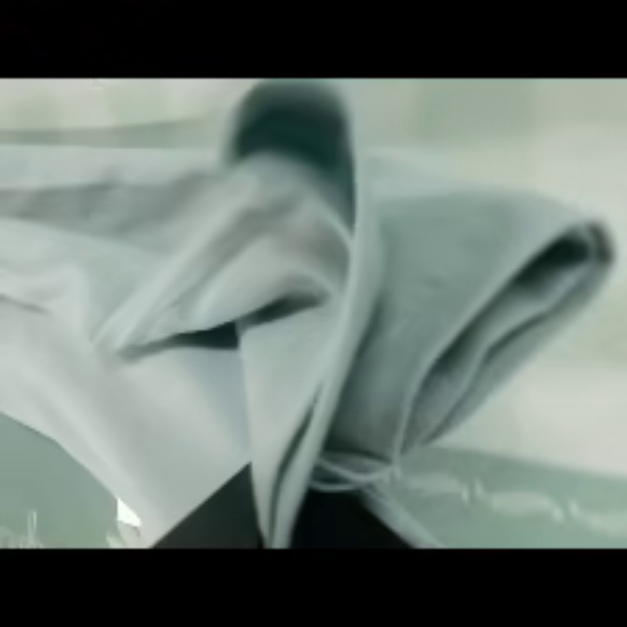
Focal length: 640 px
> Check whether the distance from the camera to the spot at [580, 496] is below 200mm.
no
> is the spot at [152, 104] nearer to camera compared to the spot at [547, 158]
no
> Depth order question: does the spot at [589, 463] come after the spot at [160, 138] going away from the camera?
no
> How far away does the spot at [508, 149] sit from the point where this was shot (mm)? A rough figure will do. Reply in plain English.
The camera's distance to the spot at [508, 149] comes out to 222mm.
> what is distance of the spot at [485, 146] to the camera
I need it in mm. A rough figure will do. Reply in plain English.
The spot at [485, 146] has a depth from the camera of 226mm.
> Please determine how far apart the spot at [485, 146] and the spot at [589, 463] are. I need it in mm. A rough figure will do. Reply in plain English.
The distance from the spot at [485, 146] to the spot at [589, 463] is 121mm.
